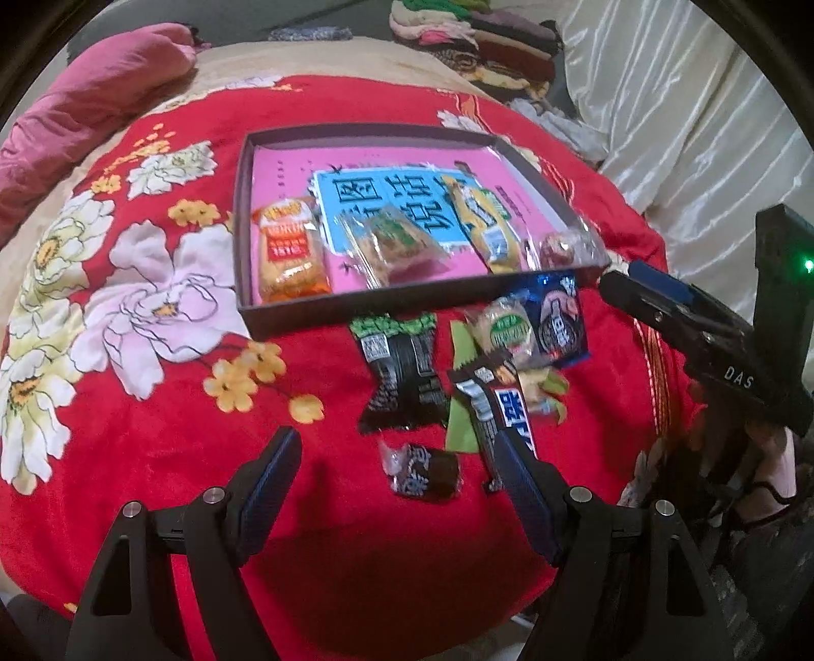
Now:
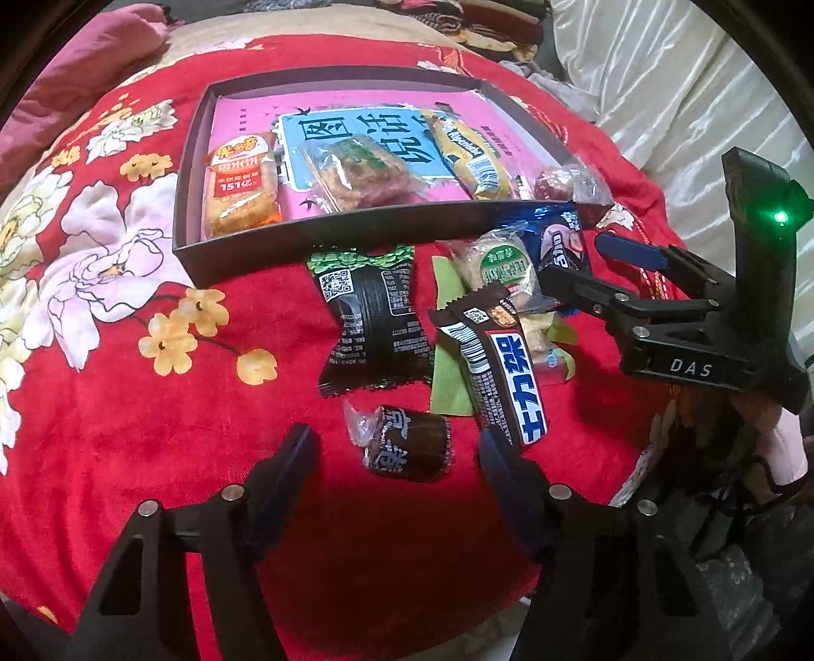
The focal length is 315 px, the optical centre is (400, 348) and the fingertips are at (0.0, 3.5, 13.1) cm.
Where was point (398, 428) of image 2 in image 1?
[421, 462]
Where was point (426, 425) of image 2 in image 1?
[443, 459]
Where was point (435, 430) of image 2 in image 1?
[449, 464]
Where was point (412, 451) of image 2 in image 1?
[431, 479]
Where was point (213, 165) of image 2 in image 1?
[263, 226]
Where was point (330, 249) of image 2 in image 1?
[368, 314]
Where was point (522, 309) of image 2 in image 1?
[523, 367]
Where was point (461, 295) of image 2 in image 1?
[473, 357]
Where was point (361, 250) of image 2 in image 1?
[392, 316]
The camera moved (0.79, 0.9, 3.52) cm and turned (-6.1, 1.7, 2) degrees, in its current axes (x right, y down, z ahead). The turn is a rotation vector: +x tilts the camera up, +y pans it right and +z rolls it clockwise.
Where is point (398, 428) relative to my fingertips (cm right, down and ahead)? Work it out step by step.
In image 1: (421, 462)
Lens distortion: too large to triangulate
Depth ≈ 11.3 cm
Right of the camera = (x - centre x) × depth / focal length = (398 - 400) × 11.3 / 315 = -0.1 cm
Down from the camera = (y - centre y) × depth / focal length = (428 - 348) × 11.3 / 315 = 2.9 cm
Offset = (right, down, depth) - fingertips = (-0.1, 2.9, 11.3) - (0.0, 3.5, 13.1) = (-0.1, -0.6, -1.8) cm
Between the fingers? yes
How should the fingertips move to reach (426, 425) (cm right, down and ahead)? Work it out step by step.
In image 1: (443, 459)
Lens distortion: small
Without the rotation = (443, 459) rotated by (6.1, -1.7, -2) degrees = (435, 421)
Shift in x = 435 - 426 = 9 px, too small to triangulate
Depth ≈ 11.7 cm
Right of the camera = (x - centre x) × depth / focal length = (426 - 400) × 11.7 / 315 = 1.0 cm
Down from the camera = (y - centre y) × depth / focal length = (425 - 348) × 11.7 / 315 = 2.9 cm
Offset = (right, down, depth) - fingertips = (1.0, 2.9, 11.7) - (0.0, 3.5, 13.1) = (1.0, -0.6, -1.4) cm
Between the fingers? yes
